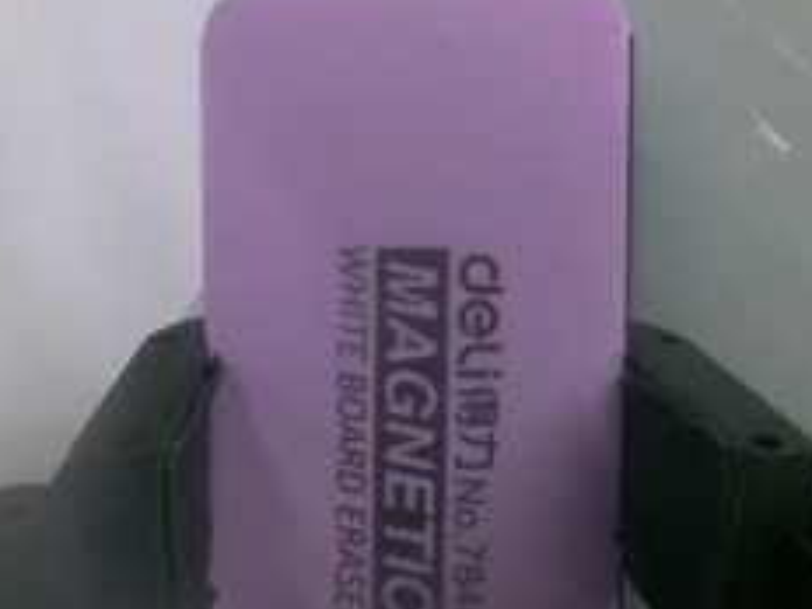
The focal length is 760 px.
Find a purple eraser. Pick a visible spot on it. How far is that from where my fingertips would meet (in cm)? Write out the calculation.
Where the fingertips would meet: at (398, 372), depth ≈ 11.2 cm
Purple eraser: at (418, 92), depth ≈ 8.1 cm
Forward = object depth - fingertip depth = 8.1 - 11.2 = -3.1 cm
Right of the fingertips ≈ 0.0 cm
Down from the fingertips ≈ -3.2 cm
Distance = √(forward² + right² + down²) = √((-3.1)² + 0.0² + (-3.2)²) = 4.5 cm
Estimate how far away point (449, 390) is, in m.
0.079
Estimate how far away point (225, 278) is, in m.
0.082
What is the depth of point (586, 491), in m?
0.079
